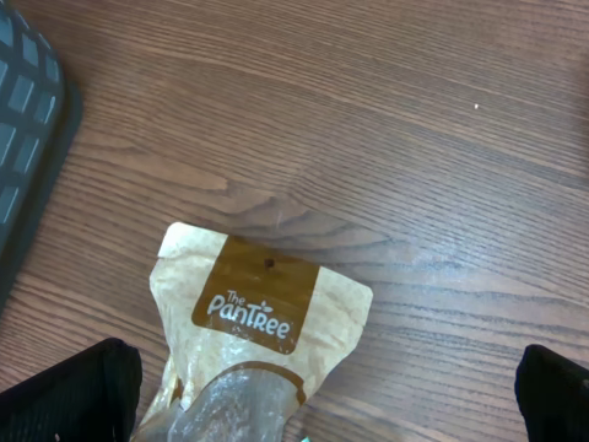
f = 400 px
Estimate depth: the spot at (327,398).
28.5 centimeters
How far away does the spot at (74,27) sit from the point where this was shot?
34.9 centimeters
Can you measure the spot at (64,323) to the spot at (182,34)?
24.7 centimeters
